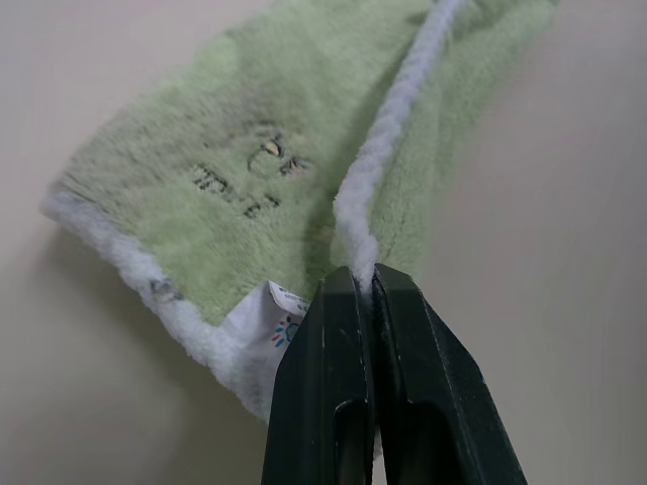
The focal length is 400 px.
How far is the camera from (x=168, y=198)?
0.111m

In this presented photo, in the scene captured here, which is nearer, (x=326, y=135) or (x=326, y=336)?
(x=326, y=336)

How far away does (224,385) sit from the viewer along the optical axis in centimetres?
9.3

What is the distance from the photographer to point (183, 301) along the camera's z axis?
100 mm

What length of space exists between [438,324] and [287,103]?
0.315 ft

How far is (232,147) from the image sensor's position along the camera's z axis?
124 millimetres

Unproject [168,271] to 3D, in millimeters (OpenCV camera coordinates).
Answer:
(-40, 7, 102)

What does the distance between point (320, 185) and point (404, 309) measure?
0.216ft

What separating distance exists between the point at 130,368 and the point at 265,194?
0.202ft

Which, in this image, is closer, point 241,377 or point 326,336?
point 326,336

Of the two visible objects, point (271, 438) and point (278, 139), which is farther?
point (278, 139)

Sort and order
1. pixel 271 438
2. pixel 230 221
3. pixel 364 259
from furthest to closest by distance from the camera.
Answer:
pixel 230 221, pixel 364 259, pixel 271 438

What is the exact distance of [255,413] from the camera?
89mm

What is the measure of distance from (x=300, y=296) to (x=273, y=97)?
0.232 feet

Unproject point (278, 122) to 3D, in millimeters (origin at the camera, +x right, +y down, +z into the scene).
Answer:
(-15, -41, 132)

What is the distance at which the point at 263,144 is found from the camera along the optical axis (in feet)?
0.420

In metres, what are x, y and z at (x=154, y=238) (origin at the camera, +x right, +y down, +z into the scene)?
(-0.045, -0.002, 0.105)

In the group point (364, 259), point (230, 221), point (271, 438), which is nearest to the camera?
point (271, 438)

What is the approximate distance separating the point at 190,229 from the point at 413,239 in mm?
64

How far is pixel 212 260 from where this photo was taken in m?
0.106

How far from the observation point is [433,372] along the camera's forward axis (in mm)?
62

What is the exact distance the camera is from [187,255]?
0.105 meters

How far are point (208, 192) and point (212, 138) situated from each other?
19 mm
